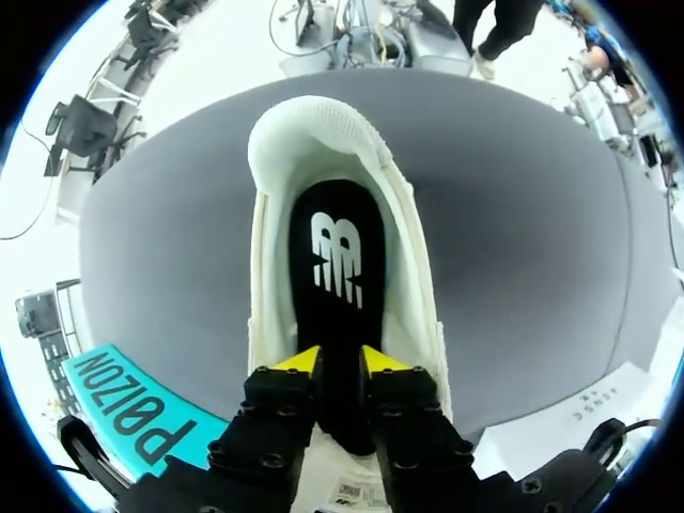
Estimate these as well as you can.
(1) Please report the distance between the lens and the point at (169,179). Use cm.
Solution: 20.2 centimeters
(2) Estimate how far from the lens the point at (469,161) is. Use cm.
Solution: 15.2 centimeters
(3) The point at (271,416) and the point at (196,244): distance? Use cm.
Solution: 19.9 centimeters
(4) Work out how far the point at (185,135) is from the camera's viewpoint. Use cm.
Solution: 19.5 centimeters
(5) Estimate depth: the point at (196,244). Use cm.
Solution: 19.8 centimeters
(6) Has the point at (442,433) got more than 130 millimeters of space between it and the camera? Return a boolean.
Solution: False
